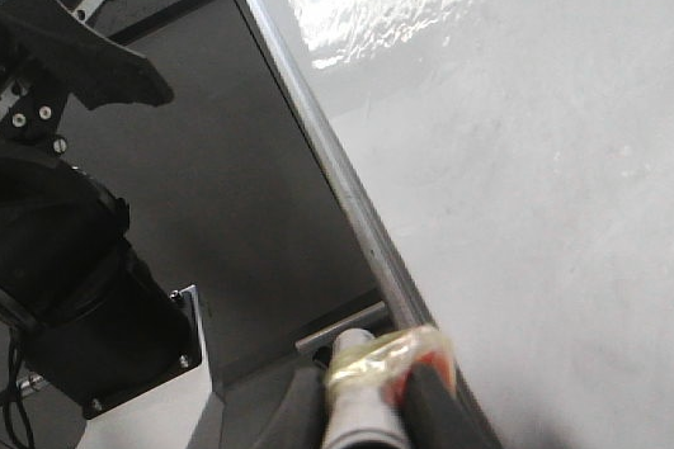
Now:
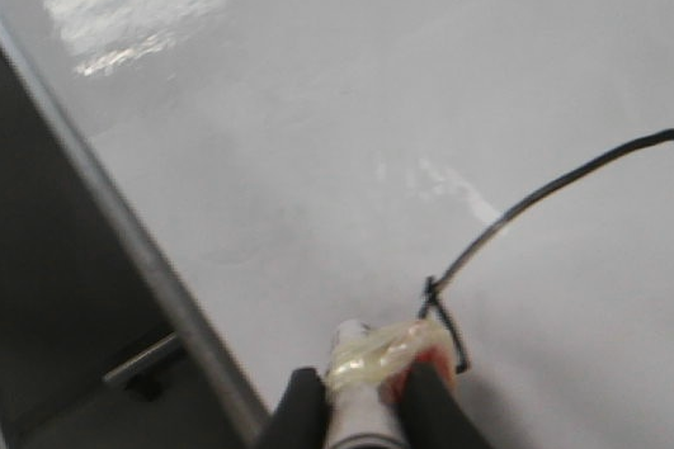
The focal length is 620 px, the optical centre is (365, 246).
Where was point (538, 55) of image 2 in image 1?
out of view
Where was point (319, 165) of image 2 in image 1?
[521, 81]
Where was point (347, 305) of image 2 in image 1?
[534, 219]
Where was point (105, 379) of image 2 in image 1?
[298, 346]
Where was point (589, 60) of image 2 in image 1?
out of view
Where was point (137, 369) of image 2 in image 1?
[326, 341]
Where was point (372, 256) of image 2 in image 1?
[568, 168]
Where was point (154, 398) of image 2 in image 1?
hidden
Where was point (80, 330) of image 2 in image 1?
[282, 296]
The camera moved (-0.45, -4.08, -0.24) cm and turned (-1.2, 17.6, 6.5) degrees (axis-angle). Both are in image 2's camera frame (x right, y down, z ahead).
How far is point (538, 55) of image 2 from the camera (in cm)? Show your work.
In image 1: out of view, so can't triangulate
Depth ≈ 19.7 cm
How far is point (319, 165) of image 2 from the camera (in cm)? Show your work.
In image 1: (521, 81)
Lens distortion: small
Corrected for the turn = (521, 81) rotated by (1.2, -17.6, -6.5) degrees = (308, 66)
Disparity in y = 66 - 165 = -99 px
Pixels from centre = 66 - 246 = -180 px
Depth = (focal length × move down - pixels from centre × move ahead) / disparity = (620 × (-4.08) - (-180) × (-0.24)) / (-99) = (-2529.6 - 43.2) / (-99) = -2572.8 / (-99) = 26.0 cm
